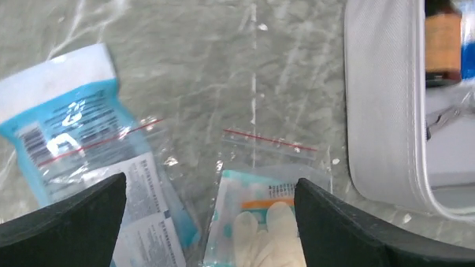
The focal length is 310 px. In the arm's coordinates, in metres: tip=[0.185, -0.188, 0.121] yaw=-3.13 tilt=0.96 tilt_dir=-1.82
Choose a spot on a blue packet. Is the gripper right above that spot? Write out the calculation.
Blue packet: pixel (66, 123)
Spot straight below the gripper: (169, 172)
Offset right in the image ≈ -0.076 m
Offset up in the image ≈ 0.036 m
Image right, in the arm's axes = (cos(yaw), sin(yaw)) = (cos(-3.13), sin(-3.13)) = (-1.000, -0.012)
Image up, in the arm's axes = (-sin(yaw), cos(yaw)) = (0.012, -1.000)
Move = offset right × image right + offset up × image up = -0.076 × (-1.000, -0.012) + 0.036 × (0.012, -1.000) = (0.076, -0.035) m
Goal = tip + move = (0.185, -0.188) + (0.076, -0.035) = (0.261, -0.223) m
Length of the move = √(0.076² + (-0.035)²) = 0.084 m
Lined up (within 0.02 m)? 0.084 ≥ 0.02, so no
